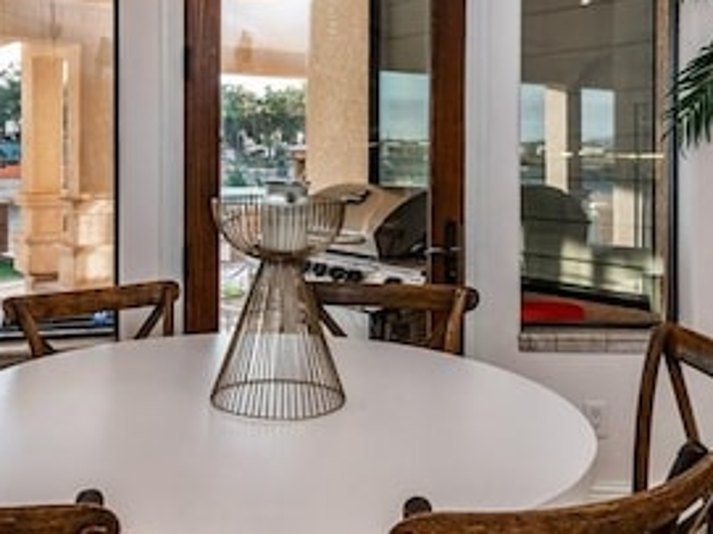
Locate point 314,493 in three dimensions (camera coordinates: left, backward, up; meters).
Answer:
(0.06, -1.23, -0.31)

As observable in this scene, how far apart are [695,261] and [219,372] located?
6.47 feet

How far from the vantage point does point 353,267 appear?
3144mm

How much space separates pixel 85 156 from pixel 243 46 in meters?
0.64

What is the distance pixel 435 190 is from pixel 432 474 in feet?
5.99

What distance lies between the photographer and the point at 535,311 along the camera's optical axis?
10.7 ft

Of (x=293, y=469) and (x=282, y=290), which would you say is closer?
(x=293, y=469)

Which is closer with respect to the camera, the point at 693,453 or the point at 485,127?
the point at 693,453

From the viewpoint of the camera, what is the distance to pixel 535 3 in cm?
316

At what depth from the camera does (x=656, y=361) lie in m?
1.99

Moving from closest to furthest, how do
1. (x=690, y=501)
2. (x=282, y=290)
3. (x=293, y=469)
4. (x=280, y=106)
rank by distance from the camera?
(x=690, y=501) < (x=293, y=469) < (x=282, y=290) < (x=280, y=106)

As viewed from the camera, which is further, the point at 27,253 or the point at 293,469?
the point at 27,253

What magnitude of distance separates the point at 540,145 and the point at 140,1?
4.83 feet

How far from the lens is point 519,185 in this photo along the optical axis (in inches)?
122

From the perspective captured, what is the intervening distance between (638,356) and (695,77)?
3.16 ft

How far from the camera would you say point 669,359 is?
194cm

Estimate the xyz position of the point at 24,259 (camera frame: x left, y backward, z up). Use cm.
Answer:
(111, -293, 3)

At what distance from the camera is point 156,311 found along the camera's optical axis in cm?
246

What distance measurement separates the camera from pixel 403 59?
3017 mm

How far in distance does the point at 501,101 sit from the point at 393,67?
1.26ft

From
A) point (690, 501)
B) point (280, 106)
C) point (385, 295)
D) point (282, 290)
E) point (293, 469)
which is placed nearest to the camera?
point (690, 501)

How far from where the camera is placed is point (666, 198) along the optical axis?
3223mm

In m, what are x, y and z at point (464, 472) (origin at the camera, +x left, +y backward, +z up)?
(-0.15, -1.33, -0.30)
